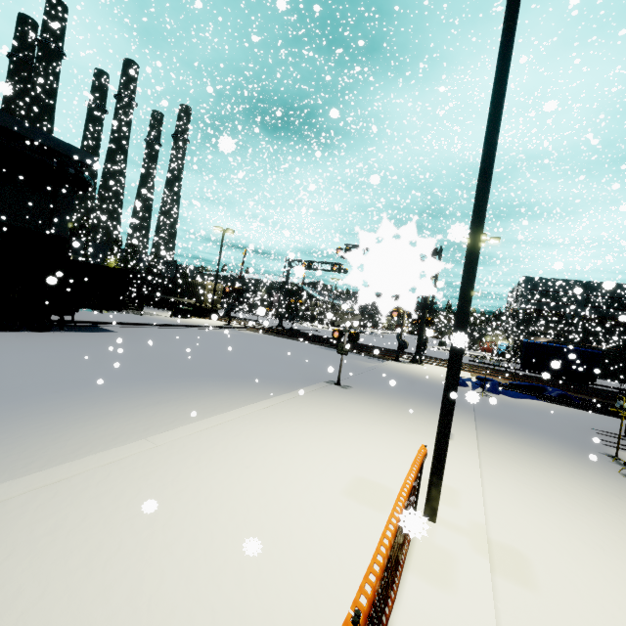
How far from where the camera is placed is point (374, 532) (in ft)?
13.1

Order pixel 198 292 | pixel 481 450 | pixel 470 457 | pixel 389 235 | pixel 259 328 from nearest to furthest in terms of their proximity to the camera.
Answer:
pixel 389 235, pixel 470 457, pixel 481 450, pixel 259 328, pixel 198 292

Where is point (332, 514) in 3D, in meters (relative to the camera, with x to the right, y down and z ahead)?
(0.26, 2.72, 4.22)

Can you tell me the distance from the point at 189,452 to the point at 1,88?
197 inches

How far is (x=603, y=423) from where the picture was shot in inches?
544

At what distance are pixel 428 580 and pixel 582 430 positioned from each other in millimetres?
12317

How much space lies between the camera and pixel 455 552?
3.88 m

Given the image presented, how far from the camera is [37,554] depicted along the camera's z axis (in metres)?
2.95

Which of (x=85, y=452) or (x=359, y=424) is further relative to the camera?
(x=359, y=424)

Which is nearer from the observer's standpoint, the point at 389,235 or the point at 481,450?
the point at 389,235

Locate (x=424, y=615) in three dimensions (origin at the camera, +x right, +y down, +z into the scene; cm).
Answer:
(105, 286, 295)

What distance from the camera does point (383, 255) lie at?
1.35 feet

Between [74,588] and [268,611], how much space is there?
5.48ft

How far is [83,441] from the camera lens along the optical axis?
558 centimetres

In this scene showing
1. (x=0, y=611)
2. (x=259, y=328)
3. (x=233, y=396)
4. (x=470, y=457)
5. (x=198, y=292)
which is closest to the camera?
(x=0, y=611)

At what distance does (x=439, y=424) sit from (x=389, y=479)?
1689mm

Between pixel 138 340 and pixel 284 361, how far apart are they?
7.62m

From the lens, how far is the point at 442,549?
389 centimetres

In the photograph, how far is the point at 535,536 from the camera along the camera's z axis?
4.72 metres

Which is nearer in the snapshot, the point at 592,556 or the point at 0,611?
the point at 0,611

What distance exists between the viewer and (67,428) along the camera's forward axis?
5.95m

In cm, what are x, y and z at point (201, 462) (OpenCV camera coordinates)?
(-178, 240, 503)

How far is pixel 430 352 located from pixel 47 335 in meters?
35.5
